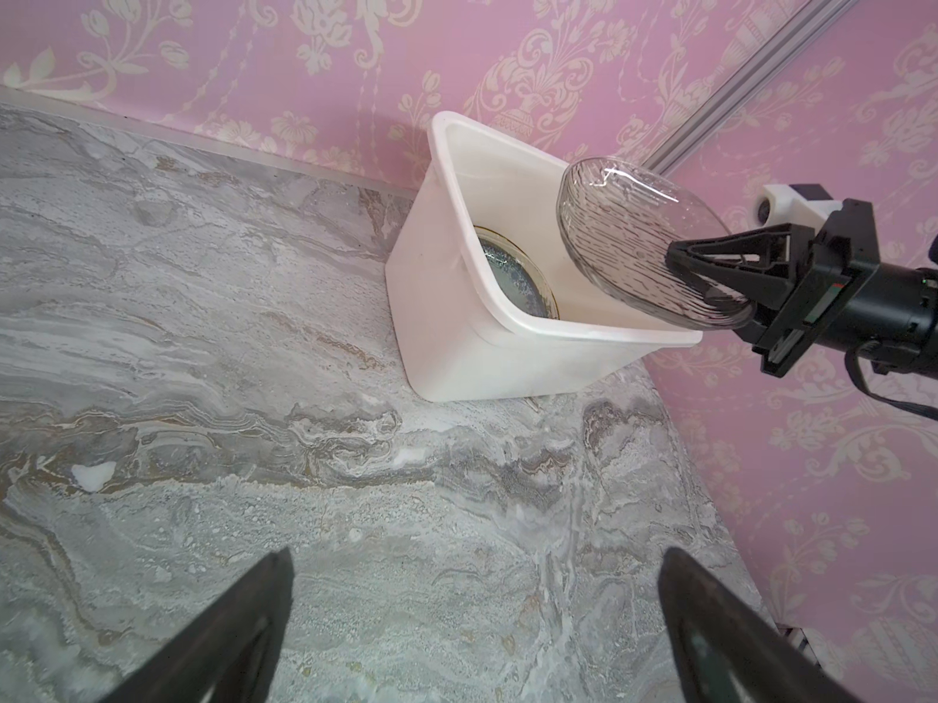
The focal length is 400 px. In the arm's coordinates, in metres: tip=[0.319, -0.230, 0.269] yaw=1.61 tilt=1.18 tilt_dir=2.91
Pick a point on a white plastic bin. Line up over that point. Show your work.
White plastic bin: pixel (478, 350)
Where the gripper would land: (264, 629)
Gap right in the image ≈ 0.093 m
Gap up in the image ≈ 0.178 m
Image right, in the arm's axes = (cos(yaw), sin(yaw)) = (cos(1.61), sin(1.61)) = (-0.039, 0.999)
Image up, in the arm's axes = (-sin(yaw), cos(yaw)) = (-0.999, -0.039)
Move = gap right * image right + gap up * image up = 0.093 * (-0.039, 0.999) + 0.178 * (-0.999, -0.039) = (-0.181, 0.086) m
Goal = tip + move = (0.319, -0.230) + (-0.181, 0.086) = (0.138, -0.144) m
Length of the move = sqrt((-0.181)^2 + 0.086^2) = 0.200 m
Lined up before the move (within 0.02 m)? 0.200 >= 0.02, so no
